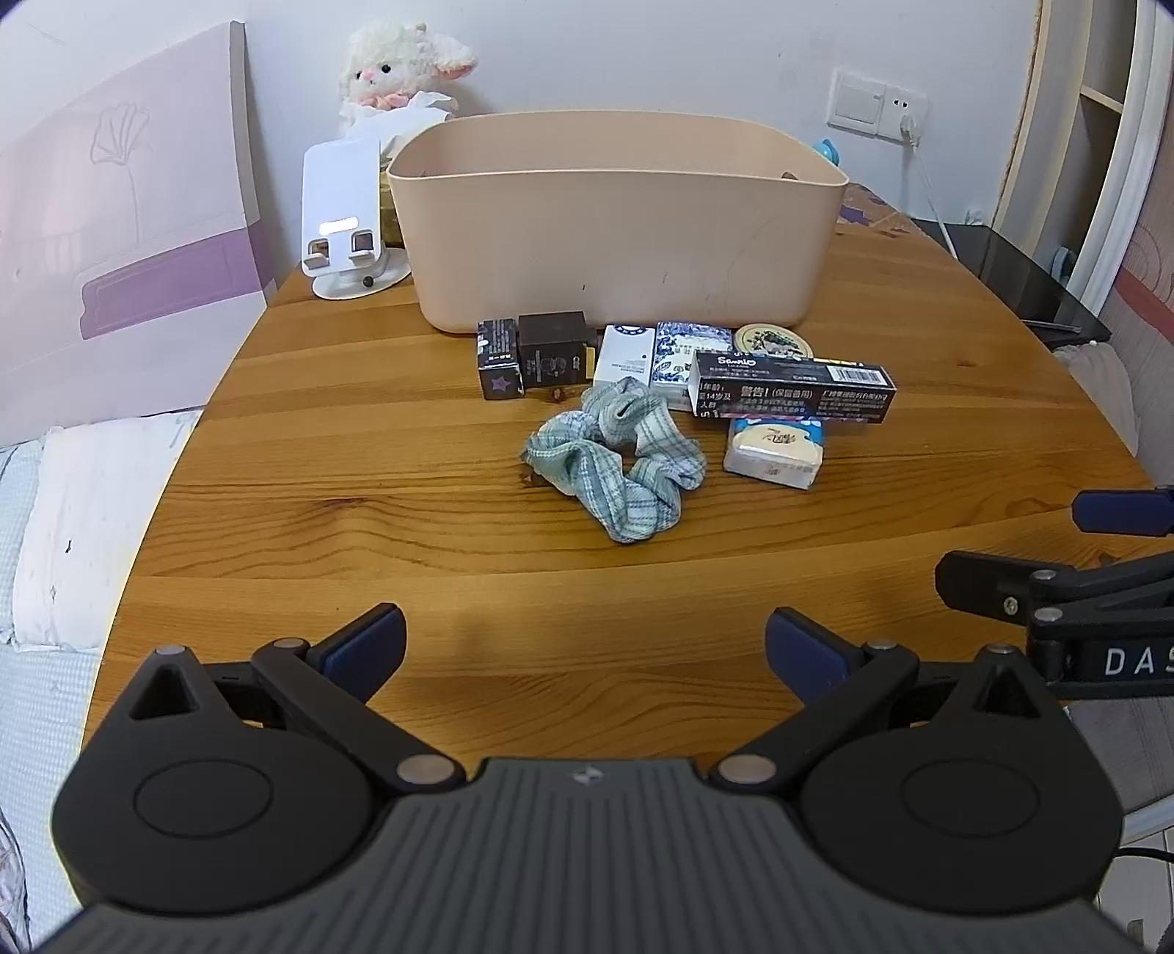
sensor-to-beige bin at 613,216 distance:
0.281 metres.
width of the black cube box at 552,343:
0.038 metres.
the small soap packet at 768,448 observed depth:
0.261 metres.
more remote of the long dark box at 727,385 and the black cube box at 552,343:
The black cube box.
